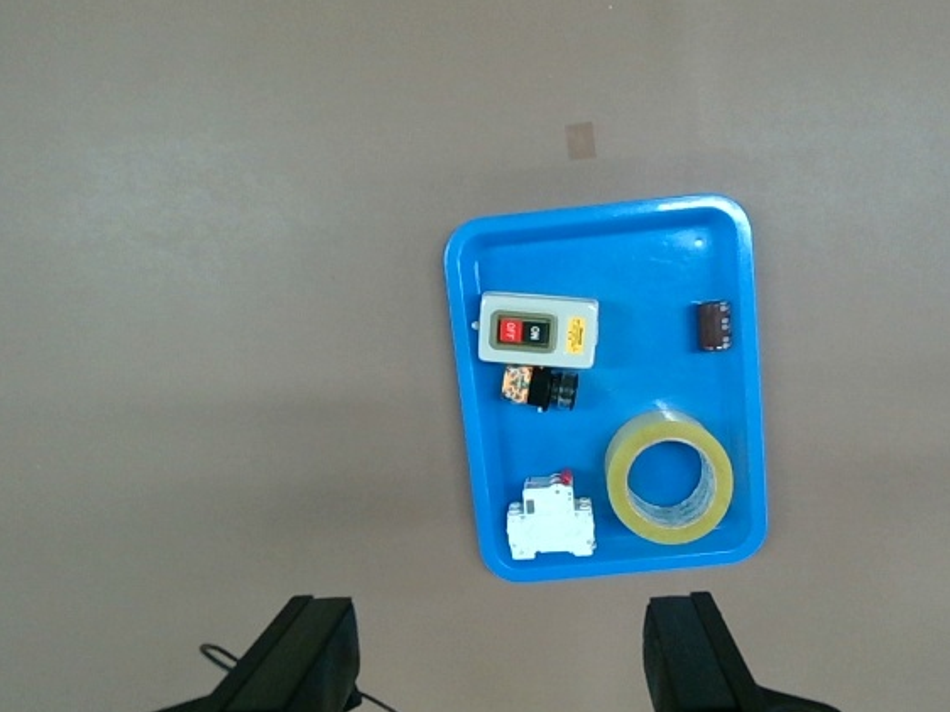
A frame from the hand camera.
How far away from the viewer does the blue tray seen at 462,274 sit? around 568 millimetres
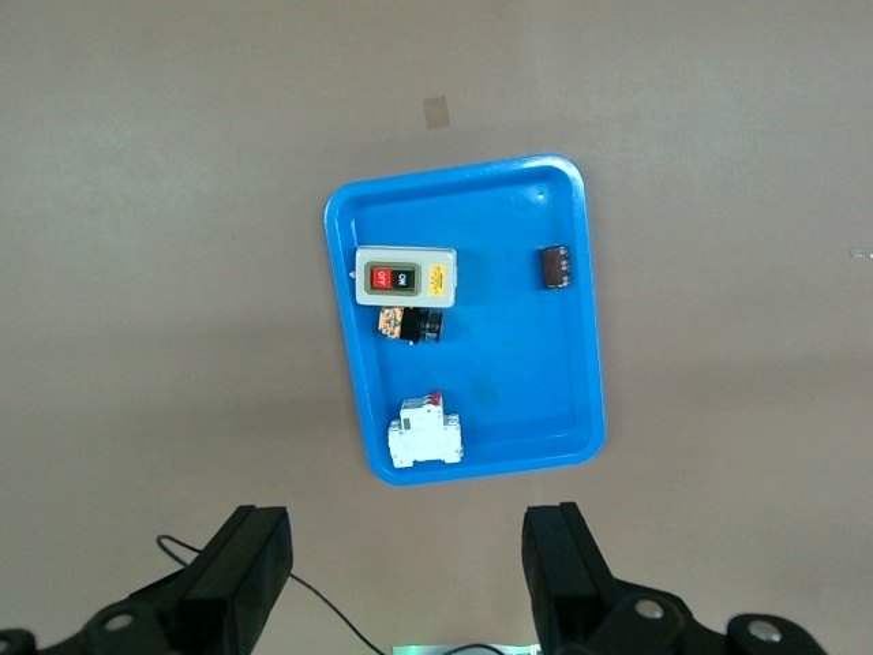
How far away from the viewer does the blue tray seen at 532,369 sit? around 592 millimetres
